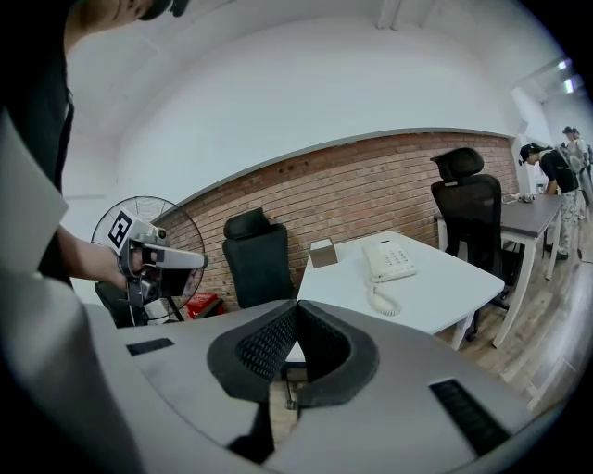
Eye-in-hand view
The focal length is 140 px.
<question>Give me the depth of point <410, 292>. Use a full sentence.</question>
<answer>Point <410, 292> appears at a camera distance of 12.4in.</answer>
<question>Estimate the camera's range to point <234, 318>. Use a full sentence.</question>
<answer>In this image, the depth of point <234, 318> is roughly 2.7in.</answer>
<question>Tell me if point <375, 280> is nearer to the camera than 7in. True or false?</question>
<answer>false</answer>
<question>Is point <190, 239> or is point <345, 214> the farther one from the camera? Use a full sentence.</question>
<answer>Ranking point <190, 239> and point <345, 214> by depth, the farther comes out as point <190, 239>.</answer>
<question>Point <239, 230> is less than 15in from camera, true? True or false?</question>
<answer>false</answer>
